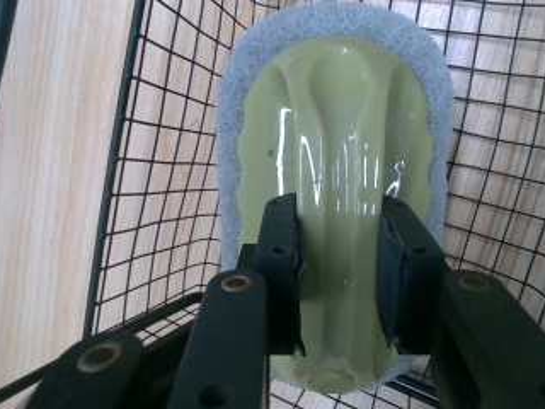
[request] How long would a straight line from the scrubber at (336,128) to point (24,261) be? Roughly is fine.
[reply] 280 mm
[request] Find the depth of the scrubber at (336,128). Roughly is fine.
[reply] 89 mm
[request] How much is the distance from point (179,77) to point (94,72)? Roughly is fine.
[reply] 65 mm
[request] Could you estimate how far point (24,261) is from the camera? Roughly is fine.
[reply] 280 mm
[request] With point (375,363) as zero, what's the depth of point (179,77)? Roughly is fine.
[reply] 114 mm
